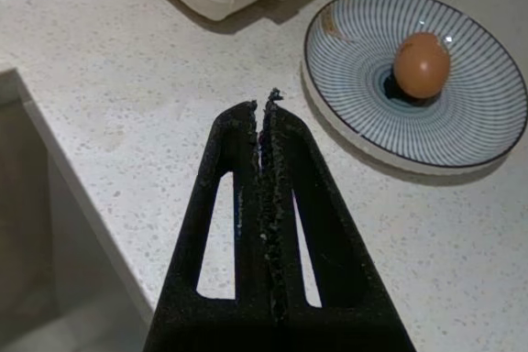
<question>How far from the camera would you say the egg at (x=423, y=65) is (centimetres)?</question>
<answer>around 44.6 cm</answer>
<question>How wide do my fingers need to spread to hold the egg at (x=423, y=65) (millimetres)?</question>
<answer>around 42 mm</answer>
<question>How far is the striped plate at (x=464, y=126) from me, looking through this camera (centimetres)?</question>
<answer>around 46.4 cm</answer>
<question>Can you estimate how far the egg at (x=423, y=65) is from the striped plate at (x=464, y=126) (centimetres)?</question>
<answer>around 6.2 cm</answer>
